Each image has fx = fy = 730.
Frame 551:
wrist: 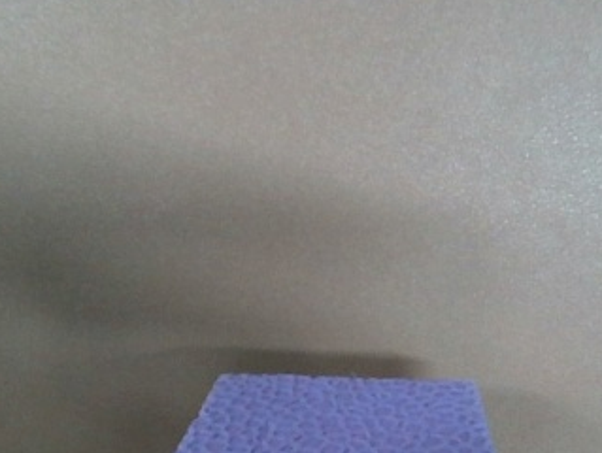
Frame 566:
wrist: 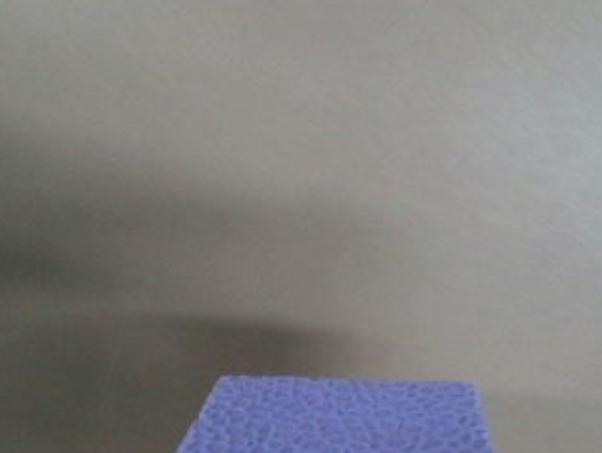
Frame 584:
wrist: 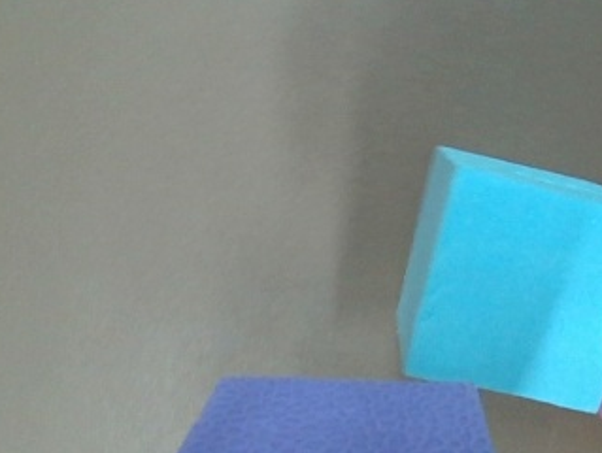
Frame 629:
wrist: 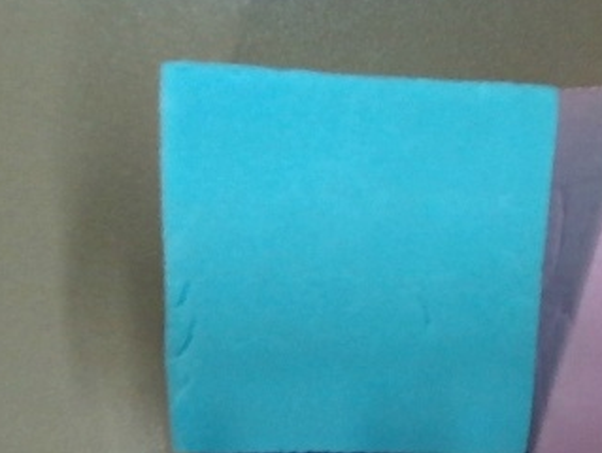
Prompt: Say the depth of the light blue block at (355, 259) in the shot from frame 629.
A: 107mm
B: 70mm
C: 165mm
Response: A

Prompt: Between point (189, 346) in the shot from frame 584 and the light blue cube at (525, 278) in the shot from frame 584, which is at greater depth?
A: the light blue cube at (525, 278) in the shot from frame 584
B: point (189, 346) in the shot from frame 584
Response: B

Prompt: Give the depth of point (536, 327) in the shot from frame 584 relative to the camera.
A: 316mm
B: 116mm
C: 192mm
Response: C

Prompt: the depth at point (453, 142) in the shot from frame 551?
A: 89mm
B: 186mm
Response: B

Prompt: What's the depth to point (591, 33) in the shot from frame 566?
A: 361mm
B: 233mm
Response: B

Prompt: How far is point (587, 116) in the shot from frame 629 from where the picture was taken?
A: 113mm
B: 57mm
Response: A

